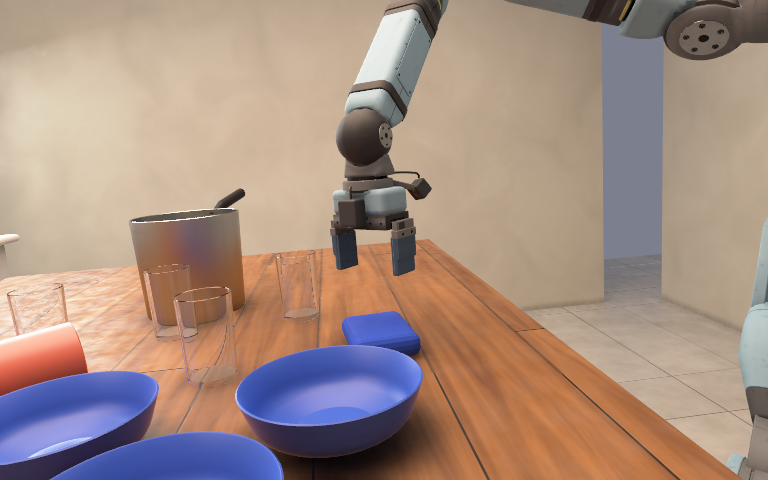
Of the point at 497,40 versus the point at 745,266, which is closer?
the point at 745,266

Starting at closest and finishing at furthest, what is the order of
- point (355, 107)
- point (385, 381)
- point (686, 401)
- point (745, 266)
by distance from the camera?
1. point (385, 381)
2. point (355, 107)
3. point (686, 401)
4. point (745, 266)

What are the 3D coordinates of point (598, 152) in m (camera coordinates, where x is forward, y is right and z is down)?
(3.167, 1.287, -0.525)

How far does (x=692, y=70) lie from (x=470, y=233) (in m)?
1.475

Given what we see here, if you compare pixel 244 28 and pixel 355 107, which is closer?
pixel 355 107

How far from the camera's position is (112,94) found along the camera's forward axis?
2.823m

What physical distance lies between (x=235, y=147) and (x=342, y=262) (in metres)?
2.364

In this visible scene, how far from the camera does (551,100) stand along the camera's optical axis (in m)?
3.089

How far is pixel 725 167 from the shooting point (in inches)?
105.24

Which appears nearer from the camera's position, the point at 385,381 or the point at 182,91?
the point at 385,381

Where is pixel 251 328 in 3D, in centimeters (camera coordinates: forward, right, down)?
(85.8, -21.5, 14.4)

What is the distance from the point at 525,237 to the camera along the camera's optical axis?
3196 mm

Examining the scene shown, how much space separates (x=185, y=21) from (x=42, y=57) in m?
0.760

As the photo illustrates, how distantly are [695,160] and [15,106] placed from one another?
3.656 metres

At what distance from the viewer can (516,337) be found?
72.9 centimetres

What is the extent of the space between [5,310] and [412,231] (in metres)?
0.934

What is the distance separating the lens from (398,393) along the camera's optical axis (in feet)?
1.761

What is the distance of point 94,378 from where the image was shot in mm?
561

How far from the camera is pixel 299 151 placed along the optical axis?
9.758 ft

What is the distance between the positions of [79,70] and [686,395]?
3253 mm

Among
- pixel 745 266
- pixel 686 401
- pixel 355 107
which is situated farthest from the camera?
pixel 745 266

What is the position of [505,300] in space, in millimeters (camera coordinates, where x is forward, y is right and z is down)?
(908, 209, 104)

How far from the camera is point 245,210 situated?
9.810 ft
